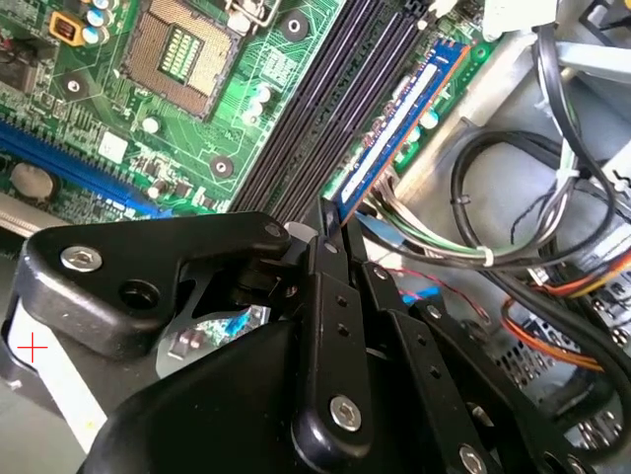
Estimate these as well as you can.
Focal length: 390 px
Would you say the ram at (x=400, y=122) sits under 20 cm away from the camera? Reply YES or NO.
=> YES
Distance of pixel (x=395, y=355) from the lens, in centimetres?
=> 8.9 cm
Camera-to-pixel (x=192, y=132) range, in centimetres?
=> 19.0 cm
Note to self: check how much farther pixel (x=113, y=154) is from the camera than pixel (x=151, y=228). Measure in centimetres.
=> 11.1 cm
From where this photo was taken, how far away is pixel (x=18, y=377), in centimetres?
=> 7.7 cm
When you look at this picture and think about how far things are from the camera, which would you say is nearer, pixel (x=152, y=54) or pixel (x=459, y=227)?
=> Pixel (x=152, y=54)
